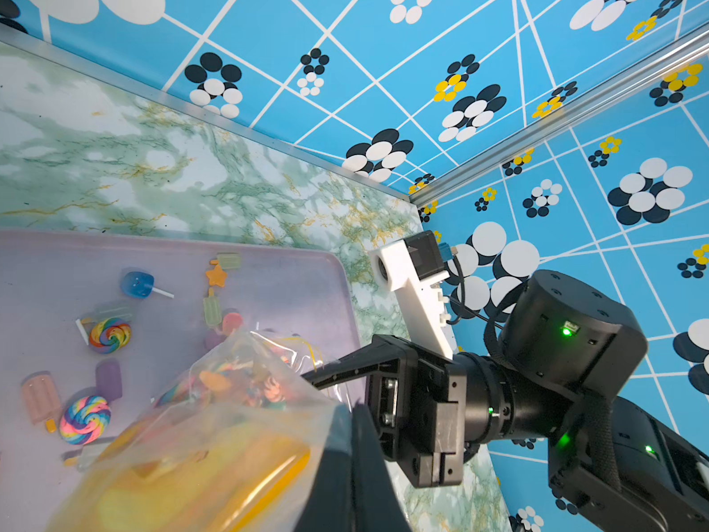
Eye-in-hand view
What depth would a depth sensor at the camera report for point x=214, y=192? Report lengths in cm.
35.2 centimetres
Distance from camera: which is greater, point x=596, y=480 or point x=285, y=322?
Point x=285, y=322
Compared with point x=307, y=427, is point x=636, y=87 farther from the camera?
Yes
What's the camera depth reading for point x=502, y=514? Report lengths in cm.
63.7 centimetres
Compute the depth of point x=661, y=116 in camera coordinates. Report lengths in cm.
55.7 centimetres
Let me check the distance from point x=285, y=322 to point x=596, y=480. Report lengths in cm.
30.0 centimetres
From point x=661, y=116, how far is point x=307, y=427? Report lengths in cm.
80.4 centimetres
